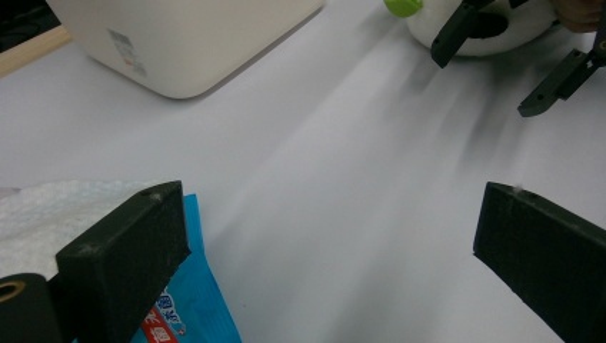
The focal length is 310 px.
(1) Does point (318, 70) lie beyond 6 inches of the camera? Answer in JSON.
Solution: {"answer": true}
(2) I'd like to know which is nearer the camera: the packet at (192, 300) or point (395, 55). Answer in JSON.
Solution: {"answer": "packet at (192, 300)"}
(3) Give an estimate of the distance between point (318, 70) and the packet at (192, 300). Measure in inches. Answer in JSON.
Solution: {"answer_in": 9.0}
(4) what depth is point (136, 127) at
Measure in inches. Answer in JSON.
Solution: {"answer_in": 9.9}
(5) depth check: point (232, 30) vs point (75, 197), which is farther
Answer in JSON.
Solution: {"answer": "point (232, 30)"}
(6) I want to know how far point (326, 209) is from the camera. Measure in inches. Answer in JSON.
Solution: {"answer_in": 8.1}
